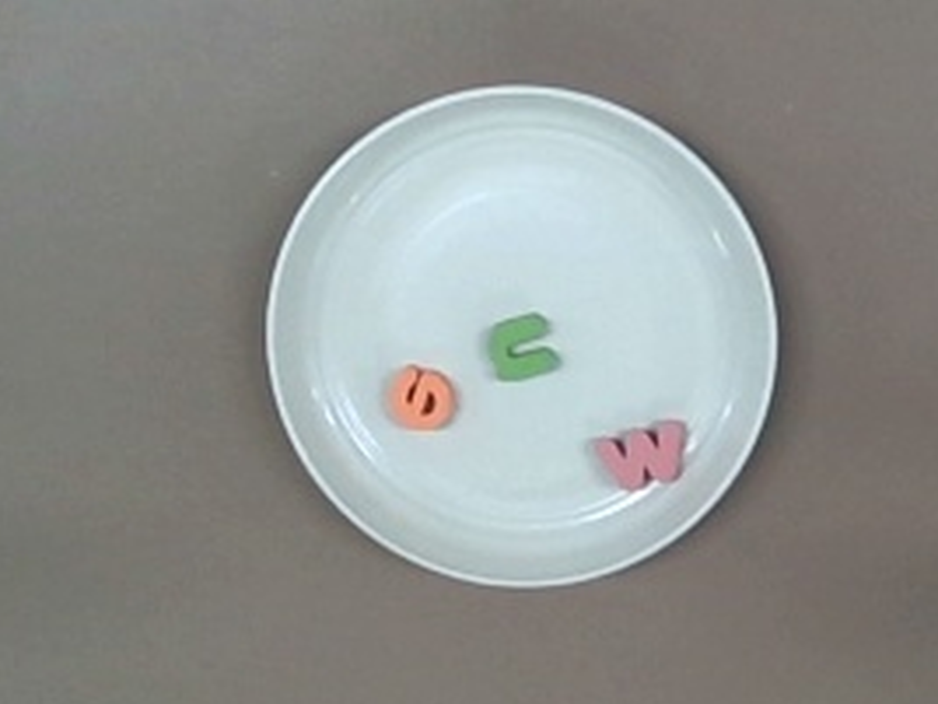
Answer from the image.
the plate @ column 495, row 208 est. width - 19.8 cm
the plate @ column 495, row 208 depth estimate - 53.9 cm
